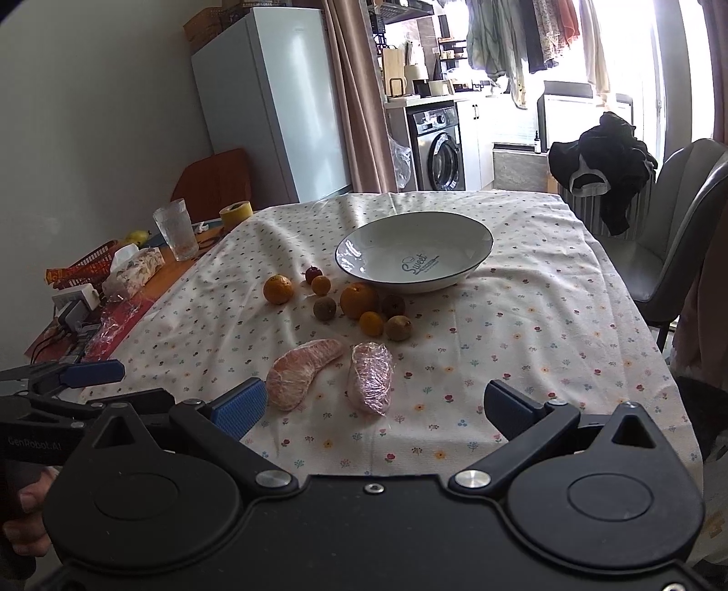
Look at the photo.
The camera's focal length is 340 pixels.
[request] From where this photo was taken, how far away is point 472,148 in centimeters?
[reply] 231.7 cm
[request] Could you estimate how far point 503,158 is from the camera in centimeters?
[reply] 260.8 cm
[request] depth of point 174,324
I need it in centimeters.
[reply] 44.1 cm
